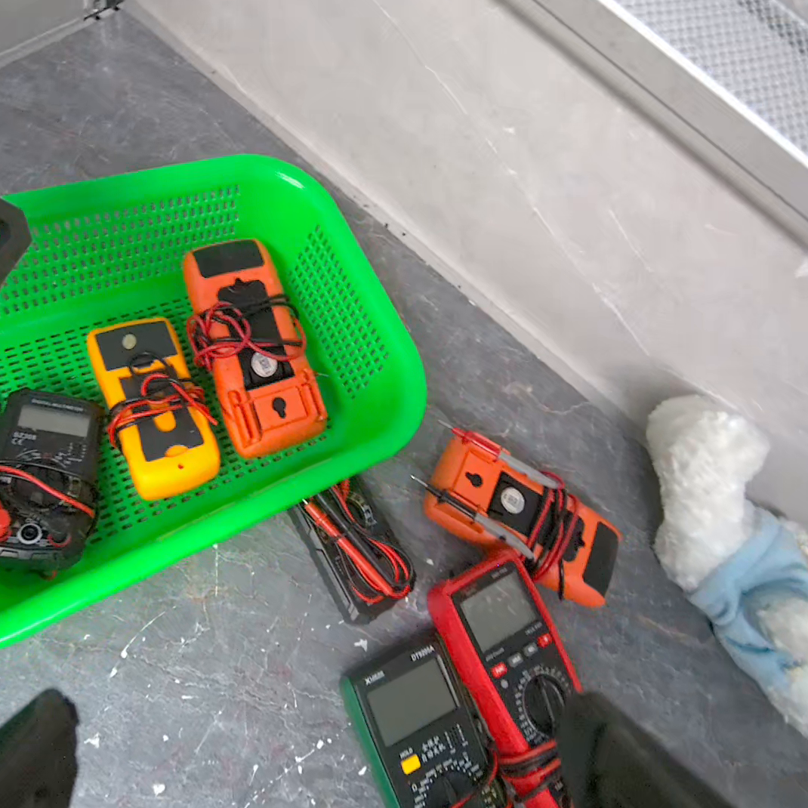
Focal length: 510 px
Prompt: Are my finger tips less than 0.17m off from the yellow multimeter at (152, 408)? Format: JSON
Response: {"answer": false}

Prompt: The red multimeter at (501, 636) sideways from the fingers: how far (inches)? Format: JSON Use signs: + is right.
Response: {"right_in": 5.1}

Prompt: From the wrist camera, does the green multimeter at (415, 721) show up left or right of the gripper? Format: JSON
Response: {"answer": "right"}

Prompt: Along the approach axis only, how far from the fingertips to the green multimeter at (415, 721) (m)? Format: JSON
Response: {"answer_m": 0.177}

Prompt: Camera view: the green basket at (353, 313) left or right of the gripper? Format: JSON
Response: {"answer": "right"}

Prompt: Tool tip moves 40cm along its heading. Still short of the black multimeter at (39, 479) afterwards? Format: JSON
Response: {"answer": false}

